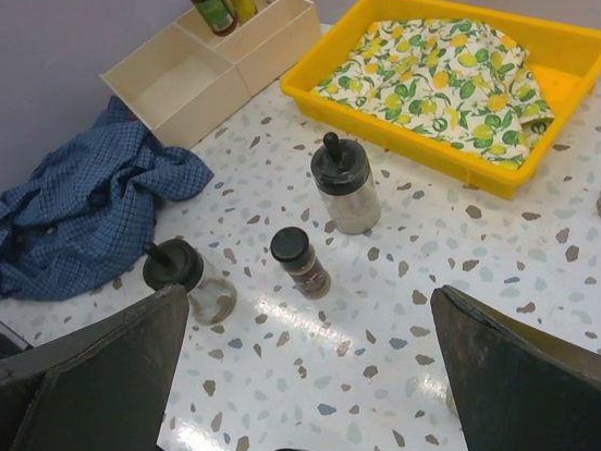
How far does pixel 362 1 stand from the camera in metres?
0.69

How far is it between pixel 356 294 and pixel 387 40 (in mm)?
414

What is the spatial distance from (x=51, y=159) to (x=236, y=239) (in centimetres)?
36.5

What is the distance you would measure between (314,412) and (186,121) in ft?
1.55

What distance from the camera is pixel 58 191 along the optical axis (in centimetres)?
64.4

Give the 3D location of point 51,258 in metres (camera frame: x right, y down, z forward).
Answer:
(-0.358, 0.048, 0.620)

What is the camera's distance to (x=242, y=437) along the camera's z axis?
448 mm

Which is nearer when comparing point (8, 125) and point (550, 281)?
point (550, 281)

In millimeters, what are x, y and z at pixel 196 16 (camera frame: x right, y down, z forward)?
(-195, -391, 819)

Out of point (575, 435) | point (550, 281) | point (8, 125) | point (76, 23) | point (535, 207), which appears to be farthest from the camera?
point (76, 23)

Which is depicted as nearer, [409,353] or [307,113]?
[409,353]

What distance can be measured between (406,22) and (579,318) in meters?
0.50

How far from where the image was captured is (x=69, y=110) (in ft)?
2.62

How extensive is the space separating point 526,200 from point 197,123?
492mm

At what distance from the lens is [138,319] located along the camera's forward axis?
4.31 inches

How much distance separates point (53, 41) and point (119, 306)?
485mm

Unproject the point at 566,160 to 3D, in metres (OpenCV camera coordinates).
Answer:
(0.321, -0.078, 0.508)

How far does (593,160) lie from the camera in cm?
49.7

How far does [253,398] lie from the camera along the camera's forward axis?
46.8cm

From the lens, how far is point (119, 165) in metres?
0.63

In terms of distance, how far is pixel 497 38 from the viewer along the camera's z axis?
583 mm

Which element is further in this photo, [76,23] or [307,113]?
[76,23]

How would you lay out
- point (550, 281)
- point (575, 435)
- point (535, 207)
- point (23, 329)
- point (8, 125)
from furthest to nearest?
1. point (8, 125)
2. point (23, 329)
3. point (535, 207)
4. point (550, 281)
5. point (575, 435)
